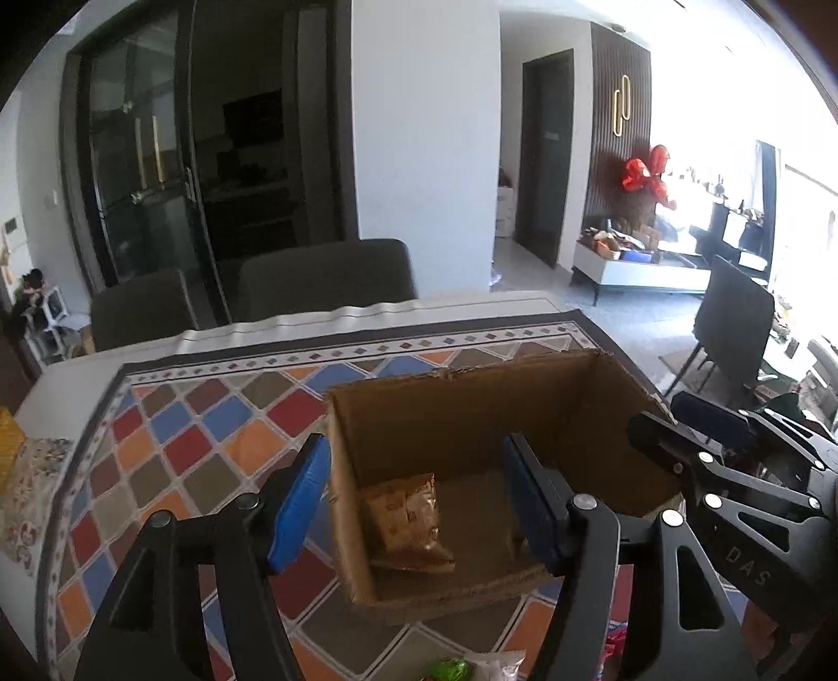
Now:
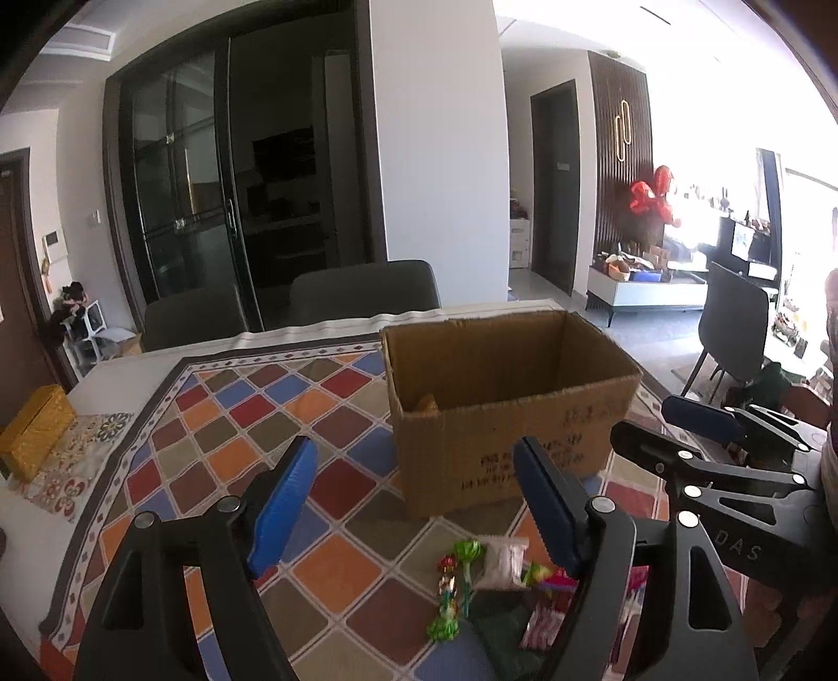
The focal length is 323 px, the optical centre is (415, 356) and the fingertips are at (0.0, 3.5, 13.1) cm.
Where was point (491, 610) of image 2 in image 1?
out of view
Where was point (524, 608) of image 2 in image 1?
out of view
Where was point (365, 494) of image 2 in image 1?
[324, 587]
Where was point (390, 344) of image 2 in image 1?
[340, 407]
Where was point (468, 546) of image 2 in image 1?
[452, 670]
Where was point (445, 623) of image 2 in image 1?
out of view
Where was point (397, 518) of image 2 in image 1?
[363, 622]
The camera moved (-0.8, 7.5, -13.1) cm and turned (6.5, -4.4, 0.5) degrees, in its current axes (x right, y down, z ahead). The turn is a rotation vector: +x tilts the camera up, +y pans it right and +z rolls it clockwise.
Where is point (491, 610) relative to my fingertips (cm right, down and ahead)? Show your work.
In image 1: out of view, so can't triangulate
Depth ≈ 20.6 cm
Right of the camera ≈ 6.5 cm
Down from the camera ≈ 21.7 cm
Offset = (right, down, depth) − fingertips = (6.5, 21.7, 20.6) − (0.0, 3.5, 13.1) = (6.5, 18.2, 7.5) cm
Between the fingers? no
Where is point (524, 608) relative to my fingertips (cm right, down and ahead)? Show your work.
In image 1: out of view, so can't triangulate
Depth ≈ 20.2 cm
Right of the camera ≈ 9.4 cm
Down from the camera ≈ 21.7 cm
Offset = (right, down, depth) − fingertips = (9.4, 21.7, 20.2) − (0.0, 3.5, 13.1) = (9.4, 18.2, 7.1) cm
Between the fingers? no
